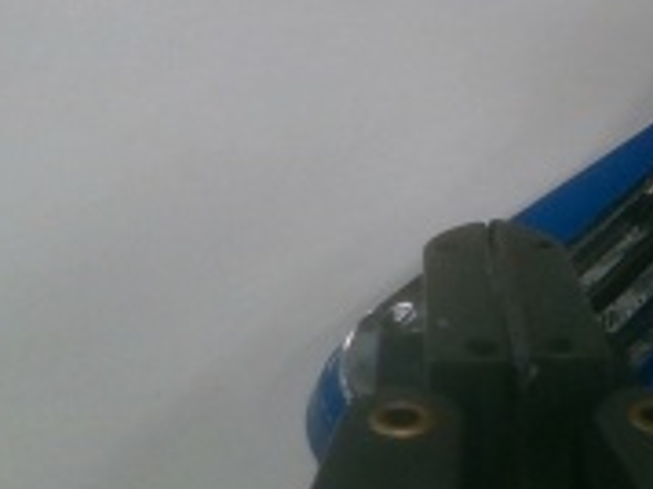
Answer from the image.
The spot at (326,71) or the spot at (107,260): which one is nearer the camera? The spot at (107,260) is closest.
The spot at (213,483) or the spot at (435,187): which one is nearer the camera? The spot at (213,483) is closest.
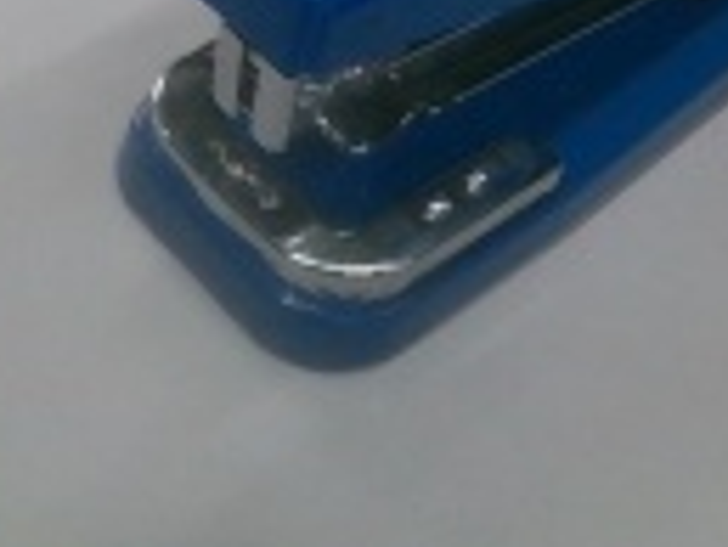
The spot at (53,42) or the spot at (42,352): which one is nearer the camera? The spot at (42,352) is closest.
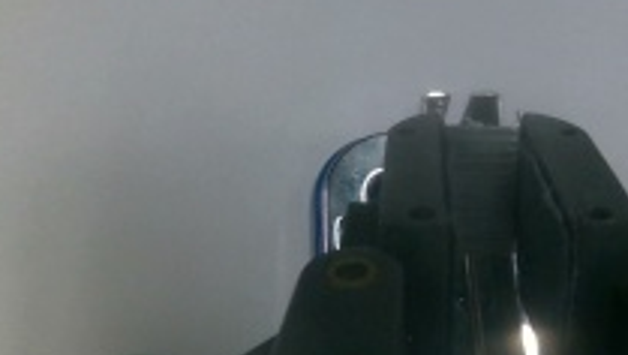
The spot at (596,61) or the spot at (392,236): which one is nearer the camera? The spot at (392,236) is closest.
